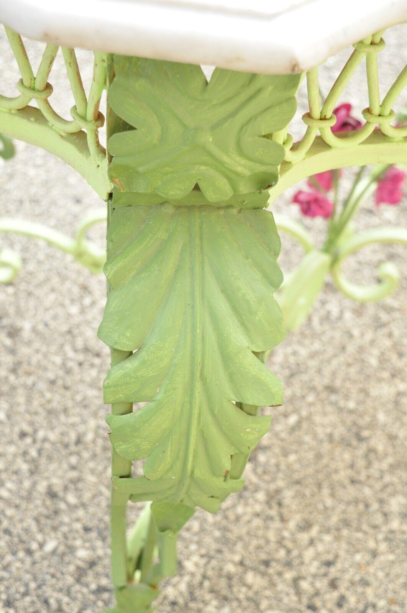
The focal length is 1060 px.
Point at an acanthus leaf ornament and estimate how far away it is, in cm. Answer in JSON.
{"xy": [189, 342], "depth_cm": 69.7}
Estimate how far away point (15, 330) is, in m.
1.113
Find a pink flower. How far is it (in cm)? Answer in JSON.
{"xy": [314, 204], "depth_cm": 101.2}
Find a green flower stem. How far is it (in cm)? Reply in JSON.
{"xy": [355, 203], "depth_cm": 99.6}
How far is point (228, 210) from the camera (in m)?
0.704
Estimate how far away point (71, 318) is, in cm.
113.2
